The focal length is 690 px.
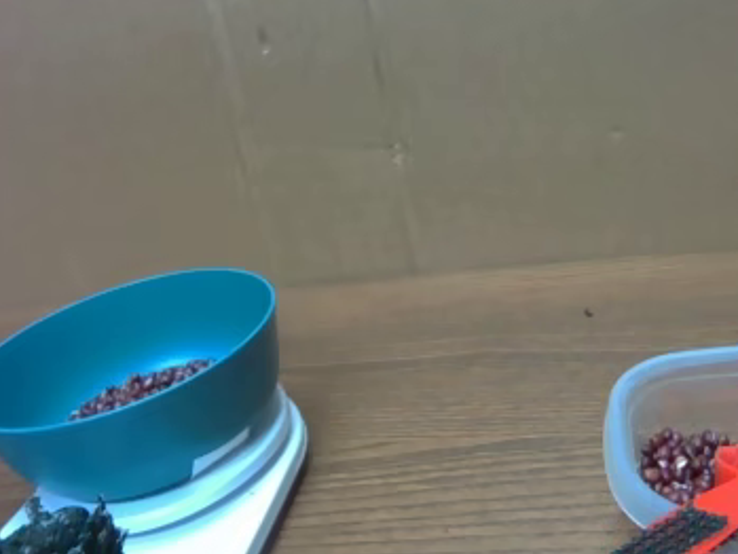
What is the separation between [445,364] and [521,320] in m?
0.079

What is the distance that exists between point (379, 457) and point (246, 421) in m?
0.086

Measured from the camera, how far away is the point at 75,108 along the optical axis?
69.3 cm

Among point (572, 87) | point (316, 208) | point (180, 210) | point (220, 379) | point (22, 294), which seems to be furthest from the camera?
point (22, 294)

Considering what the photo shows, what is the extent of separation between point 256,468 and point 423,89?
1.155 feet

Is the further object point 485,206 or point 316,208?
point 316,208

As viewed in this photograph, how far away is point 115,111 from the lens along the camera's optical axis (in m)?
0.682

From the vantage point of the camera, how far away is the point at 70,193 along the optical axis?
2.410 feet

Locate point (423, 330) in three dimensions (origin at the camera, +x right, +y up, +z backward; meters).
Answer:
(0.046, -0.043, -0.548)

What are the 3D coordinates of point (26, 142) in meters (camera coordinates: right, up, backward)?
(-0.332, 0.131, -0.725)

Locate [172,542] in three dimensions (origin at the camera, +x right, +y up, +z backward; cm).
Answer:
(-9.6, -13.2, -35.2)

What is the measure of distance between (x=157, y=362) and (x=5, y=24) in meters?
0.401

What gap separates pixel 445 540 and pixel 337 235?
1.231 ft

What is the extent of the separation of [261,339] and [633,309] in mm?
292

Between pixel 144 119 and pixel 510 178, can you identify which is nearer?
pixel 510 178

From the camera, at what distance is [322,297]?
0.657 m

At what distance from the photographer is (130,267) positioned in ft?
2.462

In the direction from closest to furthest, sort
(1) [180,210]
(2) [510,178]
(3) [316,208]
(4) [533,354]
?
(4) [533,354] < (2) [510,178] < (3) [316,208] < (1) [180,210]

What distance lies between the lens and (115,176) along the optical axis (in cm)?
71.2

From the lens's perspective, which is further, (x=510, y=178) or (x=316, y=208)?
(x=316, y=208)

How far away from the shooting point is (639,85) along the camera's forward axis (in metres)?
0.532

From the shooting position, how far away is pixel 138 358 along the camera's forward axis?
1.551 ft

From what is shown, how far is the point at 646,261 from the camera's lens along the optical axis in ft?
1.883
